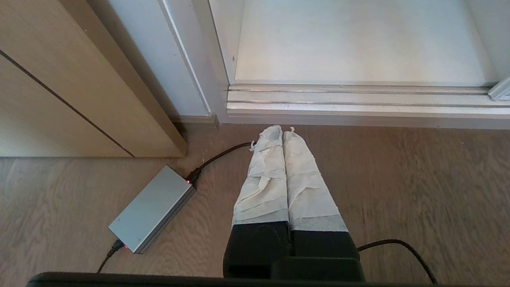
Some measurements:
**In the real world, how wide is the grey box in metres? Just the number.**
0.111

